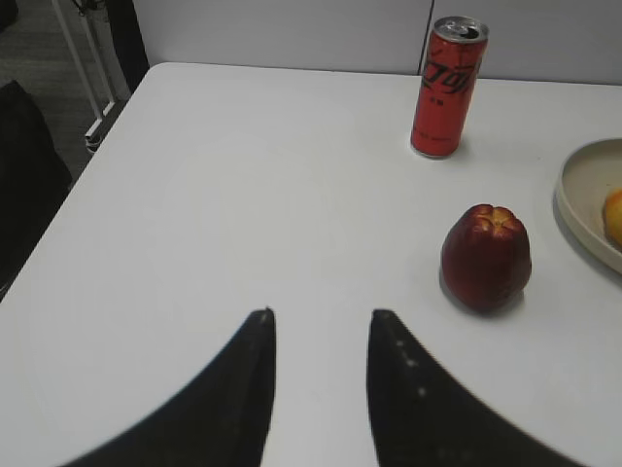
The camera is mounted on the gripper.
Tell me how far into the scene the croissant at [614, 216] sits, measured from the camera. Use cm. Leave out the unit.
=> 42.6
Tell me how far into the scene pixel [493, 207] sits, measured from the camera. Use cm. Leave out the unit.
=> 36.7
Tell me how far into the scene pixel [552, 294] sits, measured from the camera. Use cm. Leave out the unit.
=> 40.2
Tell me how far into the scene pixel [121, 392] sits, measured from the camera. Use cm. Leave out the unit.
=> 35.8
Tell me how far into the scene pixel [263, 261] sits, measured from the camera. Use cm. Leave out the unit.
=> 43.6
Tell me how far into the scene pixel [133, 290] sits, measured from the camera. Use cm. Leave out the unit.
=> 41.9
